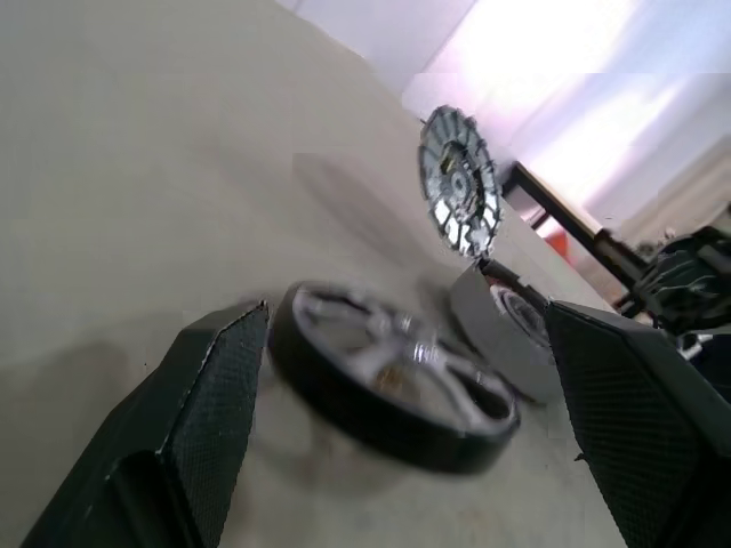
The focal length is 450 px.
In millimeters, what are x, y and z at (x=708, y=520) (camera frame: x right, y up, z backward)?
(46, -33, -60)

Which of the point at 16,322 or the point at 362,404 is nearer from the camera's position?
the point at 16,322

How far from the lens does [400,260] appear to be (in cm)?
24.7

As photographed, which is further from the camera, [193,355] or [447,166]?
[447,166]

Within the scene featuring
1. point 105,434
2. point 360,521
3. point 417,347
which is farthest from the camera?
point 417,347

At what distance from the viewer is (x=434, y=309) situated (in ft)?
0.765

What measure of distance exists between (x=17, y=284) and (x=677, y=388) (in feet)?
0.415

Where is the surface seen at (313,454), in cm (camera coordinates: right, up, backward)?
(-1.4, -4.7, -11.7)

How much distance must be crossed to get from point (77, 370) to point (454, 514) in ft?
0.348

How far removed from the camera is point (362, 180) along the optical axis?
0.996ft

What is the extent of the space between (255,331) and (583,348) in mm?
69

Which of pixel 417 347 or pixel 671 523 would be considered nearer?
pixel 671 523

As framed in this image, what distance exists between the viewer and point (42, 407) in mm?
83

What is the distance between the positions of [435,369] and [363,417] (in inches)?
1.77

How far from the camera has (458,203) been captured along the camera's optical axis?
0.832ft

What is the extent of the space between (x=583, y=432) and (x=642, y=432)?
0.067ft

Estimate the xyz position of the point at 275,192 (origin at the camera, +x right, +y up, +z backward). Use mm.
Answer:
(-44, 40, -212)

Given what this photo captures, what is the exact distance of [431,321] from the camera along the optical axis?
21.9 centimetres

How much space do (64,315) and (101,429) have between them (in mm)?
50

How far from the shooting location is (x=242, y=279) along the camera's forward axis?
0.149 m

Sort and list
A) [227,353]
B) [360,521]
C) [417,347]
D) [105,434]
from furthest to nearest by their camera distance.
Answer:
1. [417,347]
2. [360,521]
3. [227,353]
4. [105,434]

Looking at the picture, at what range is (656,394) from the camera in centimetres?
6.6

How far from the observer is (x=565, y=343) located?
0.096 metres
